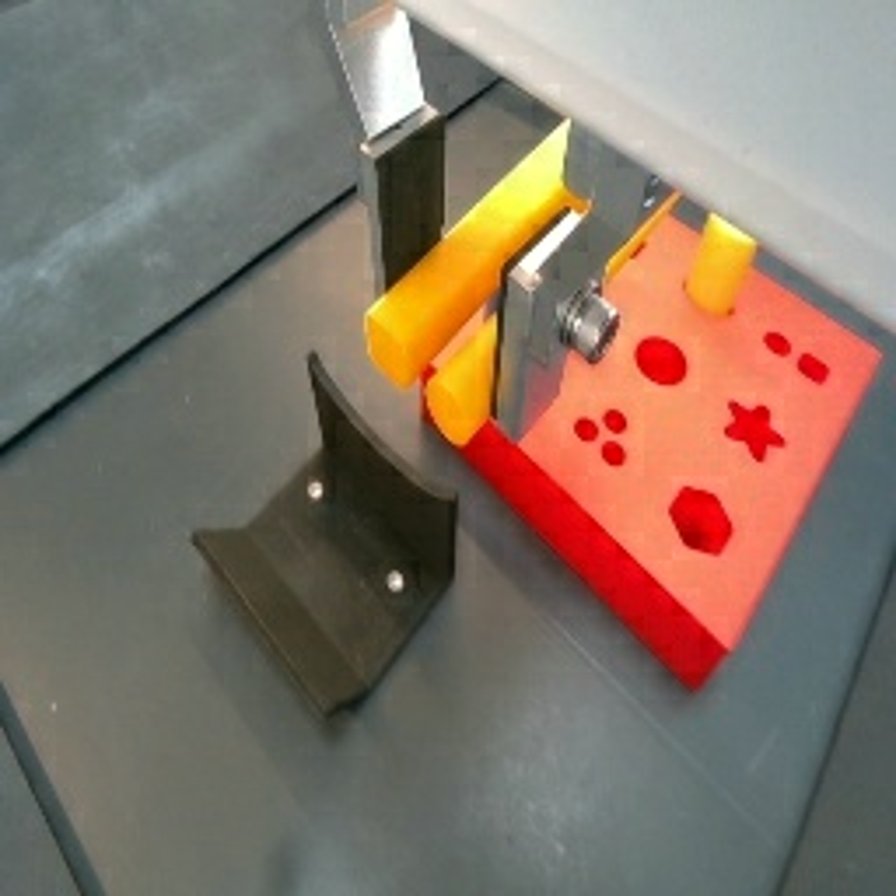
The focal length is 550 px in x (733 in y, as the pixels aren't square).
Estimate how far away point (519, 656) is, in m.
0.329
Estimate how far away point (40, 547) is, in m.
0.359
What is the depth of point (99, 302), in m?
0.422
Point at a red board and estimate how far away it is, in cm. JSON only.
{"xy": [673, 474], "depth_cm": 32.9}
